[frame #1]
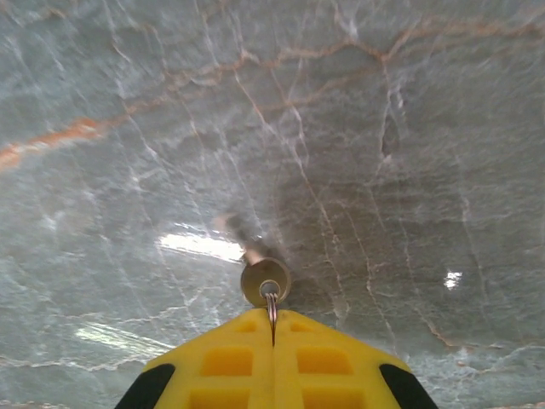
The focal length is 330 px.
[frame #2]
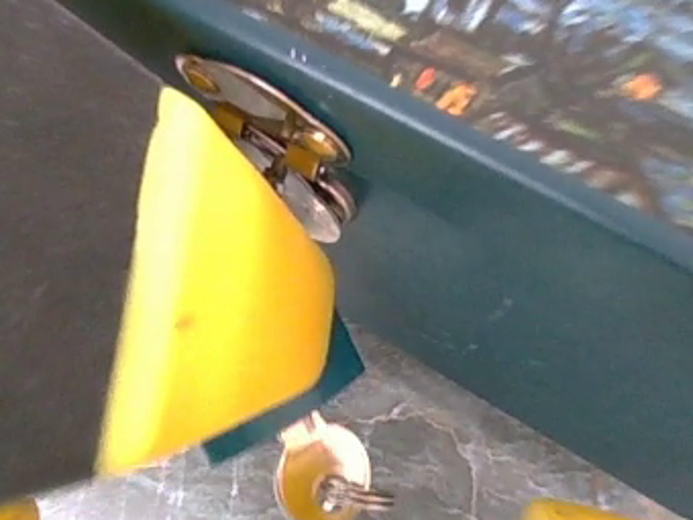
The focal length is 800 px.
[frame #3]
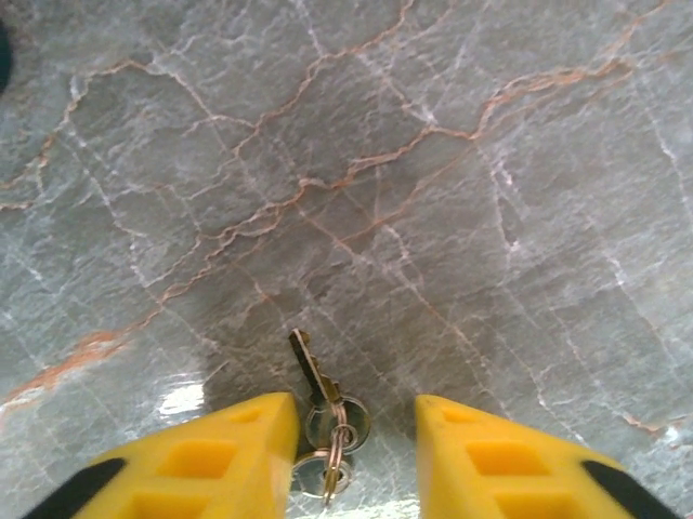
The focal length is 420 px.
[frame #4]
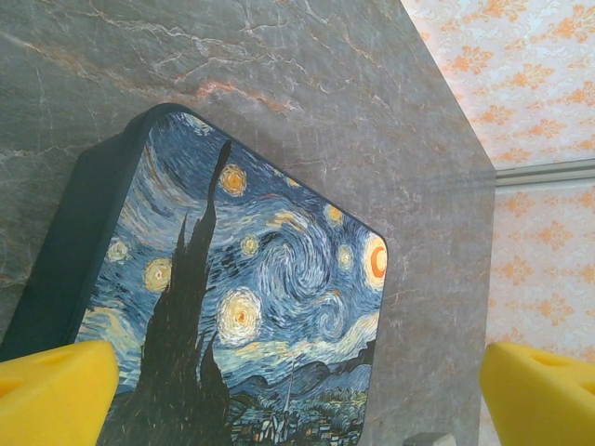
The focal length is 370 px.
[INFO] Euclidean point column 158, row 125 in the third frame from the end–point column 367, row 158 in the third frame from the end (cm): 2.6
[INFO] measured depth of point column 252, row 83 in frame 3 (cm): 7.6
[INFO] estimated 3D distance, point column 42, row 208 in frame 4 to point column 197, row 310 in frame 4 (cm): 9.1
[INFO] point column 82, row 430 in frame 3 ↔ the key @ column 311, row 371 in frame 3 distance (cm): 5.2
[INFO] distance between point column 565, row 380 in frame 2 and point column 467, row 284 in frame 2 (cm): 2.2
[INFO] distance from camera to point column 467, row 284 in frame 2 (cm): 10.3
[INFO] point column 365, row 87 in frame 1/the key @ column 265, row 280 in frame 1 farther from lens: key @ column 265, row 280 in frame 1
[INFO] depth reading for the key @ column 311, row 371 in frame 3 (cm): 8.8
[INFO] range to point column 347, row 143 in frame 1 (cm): 8.3
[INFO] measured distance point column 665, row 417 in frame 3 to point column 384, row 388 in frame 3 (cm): 6.4
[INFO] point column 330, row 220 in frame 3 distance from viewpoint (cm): 8.2
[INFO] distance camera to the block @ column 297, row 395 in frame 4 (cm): 17.1
